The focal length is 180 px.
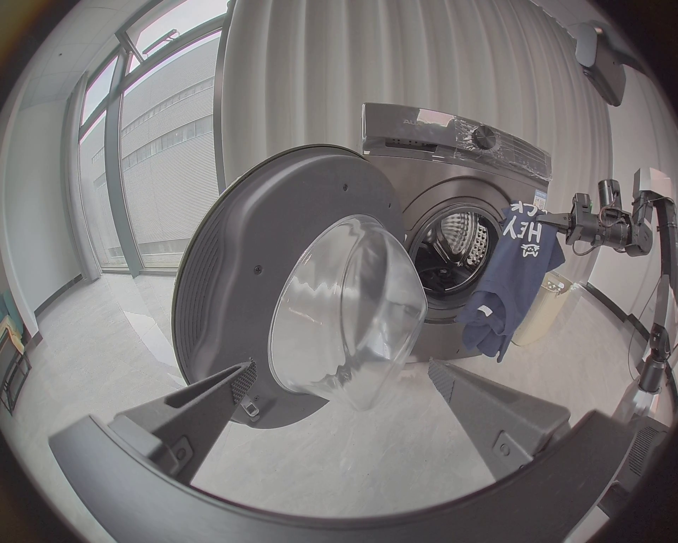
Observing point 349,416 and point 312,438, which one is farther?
point 349,416

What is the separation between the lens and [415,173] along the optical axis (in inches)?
14.46

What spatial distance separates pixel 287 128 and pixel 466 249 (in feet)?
3.342

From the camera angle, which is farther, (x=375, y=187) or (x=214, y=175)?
(x=214, y=175)

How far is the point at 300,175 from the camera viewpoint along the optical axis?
14.2cm

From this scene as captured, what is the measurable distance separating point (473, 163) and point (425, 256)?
454 mm

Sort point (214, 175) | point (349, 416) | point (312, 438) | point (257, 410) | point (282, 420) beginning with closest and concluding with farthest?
point (257, 410), point (282, 420), point (312, 438), point (349, 416), point (214, 175)

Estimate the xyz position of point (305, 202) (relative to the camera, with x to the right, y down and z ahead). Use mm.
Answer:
(-30, -61, 156)

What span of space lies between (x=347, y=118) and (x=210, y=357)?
97.7 cm

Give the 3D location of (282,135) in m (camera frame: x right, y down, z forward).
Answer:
(-0.274, -0.655, 0.737)

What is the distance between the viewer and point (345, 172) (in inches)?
7.25

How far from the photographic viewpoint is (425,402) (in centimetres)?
52.2

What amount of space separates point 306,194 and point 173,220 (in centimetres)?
161.0

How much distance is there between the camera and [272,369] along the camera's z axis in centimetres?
18.2

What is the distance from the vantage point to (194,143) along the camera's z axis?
85.8 centimetres

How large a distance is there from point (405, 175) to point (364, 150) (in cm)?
10.6

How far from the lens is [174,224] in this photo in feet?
3.655

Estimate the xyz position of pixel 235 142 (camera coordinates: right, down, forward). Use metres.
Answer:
(-0.529, -0.657, 0.738)

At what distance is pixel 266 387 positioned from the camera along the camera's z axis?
7.13 inches

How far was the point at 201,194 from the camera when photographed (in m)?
1.001

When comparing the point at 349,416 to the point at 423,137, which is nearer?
the point at 423,137

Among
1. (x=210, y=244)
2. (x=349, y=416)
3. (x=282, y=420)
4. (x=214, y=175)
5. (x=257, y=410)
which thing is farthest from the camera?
(x=214, y=175)

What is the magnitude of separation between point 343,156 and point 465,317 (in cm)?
44.1
